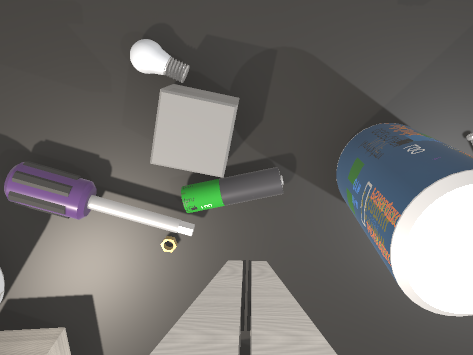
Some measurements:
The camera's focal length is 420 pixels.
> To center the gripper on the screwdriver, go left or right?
Left
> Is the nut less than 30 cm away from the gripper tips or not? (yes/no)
Yes
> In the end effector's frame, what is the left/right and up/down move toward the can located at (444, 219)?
7.7 cm to the right, 1.1 cm up
